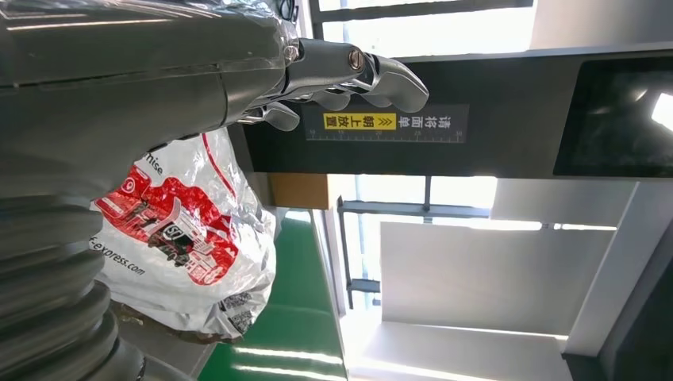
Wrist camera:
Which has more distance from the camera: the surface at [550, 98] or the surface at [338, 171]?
the surface at [338, 171]
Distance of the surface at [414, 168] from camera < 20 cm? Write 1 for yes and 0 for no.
0
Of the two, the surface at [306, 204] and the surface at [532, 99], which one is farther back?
the surface at [306, 204]
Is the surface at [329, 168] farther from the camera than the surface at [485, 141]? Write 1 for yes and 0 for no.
1
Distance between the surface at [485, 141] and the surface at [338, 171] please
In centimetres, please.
~18.5 cm
